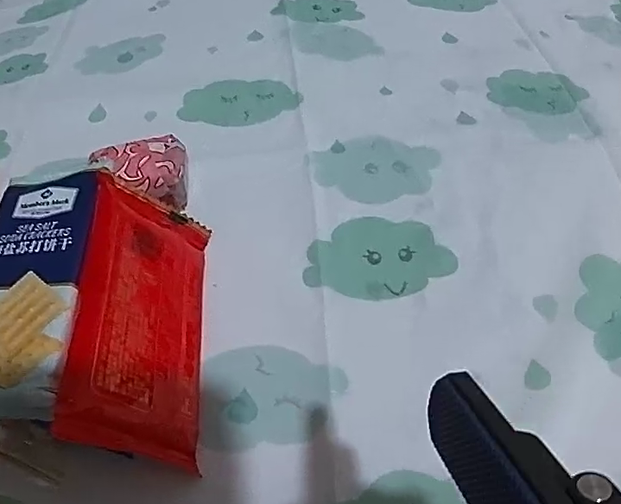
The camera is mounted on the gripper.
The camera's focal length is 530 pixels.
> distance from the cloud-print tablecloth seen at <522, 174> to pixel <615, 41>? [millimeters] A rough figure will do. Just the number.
192
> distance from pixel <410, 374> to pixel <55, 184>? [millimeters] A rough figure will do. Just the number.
166
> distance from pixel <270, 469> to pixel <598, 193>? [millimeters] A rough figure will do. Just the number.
211
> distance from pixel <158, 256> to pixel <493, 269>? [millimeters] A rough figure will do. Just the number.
144
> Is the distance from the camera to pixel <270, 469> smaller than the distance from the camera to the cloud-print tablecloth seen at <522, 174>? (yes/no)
yes
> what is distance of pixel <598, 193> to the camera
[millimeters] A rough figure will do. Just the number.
252
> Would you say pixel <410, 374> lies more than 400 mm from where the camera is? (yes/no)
no
